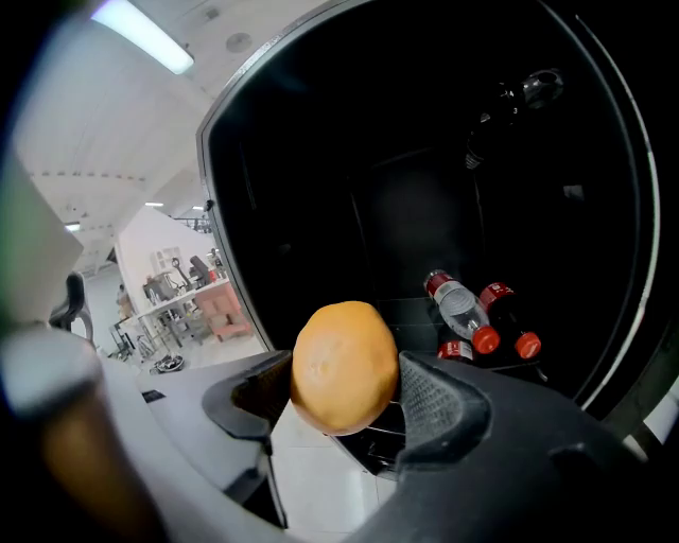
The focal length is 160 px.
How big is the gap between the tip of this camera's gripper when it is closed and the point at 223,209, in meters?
0.17

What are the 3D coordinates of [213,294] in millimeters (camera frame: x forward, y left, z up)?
(1736, 1631, -265)

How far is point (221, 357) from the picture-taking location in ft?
5.23

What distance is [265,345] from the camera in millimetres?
191

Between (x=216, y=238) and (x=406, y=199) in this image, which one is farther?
(x=406, y=199)

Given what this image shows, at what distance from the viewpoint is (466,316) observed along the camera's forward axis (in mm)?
217

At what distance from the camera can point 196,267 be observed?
89.41 inches

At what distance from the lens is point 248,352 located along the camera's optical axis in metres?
1.62

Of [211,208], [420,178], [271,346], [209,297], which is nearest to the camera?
[211,208]

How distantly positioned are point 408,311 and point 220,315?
2.37m

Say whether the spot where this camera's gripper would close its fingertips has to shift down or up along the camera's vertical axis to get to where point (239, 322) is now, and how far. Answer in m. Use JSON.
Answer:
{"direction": "down", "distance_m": 0.639}

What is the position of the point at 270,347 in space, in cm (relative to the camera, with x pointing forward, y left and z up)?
(18.7, 9.2, -9.5)

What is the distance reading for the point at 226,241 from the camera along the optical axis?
5.85 inches

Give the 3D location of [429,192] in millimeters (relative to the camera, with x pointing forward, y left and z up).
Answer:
(309, -196, 181)

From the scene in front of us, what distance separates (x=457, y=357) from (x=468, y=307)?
0.09 m

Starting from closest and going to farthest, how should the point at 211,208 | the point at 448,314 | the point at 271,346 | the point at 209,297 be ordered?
1. the point at 211,208
2. the point at 271,346
3. the point at 448,314
4. the point at 209,297

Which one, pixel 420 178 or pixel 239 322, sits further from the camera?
pixel 239 322

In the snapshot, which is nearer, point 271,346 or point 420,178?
point 271,346

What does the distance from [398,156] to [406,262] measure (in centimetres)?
25.7

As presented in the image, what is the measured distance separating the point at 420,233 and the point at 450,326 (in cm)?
21.7

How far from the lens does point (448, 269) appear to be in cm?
34.8

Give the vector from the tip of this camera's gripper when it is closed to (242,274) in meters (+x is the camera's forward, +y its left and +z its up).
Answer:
(0.052, 0.100, 0.052)

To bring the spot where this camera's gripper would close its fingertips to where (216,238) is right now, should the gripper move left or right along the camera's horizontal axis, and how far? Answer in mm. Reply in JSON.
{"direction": "left", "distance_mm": 136}

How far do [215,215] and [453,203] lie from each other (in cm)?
42.1

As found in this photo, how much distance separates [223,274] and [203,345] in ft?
3.91

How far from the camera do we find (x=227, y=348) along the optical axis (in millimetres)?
1773

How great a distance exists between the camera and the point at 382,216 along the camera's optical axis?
38.1 cm
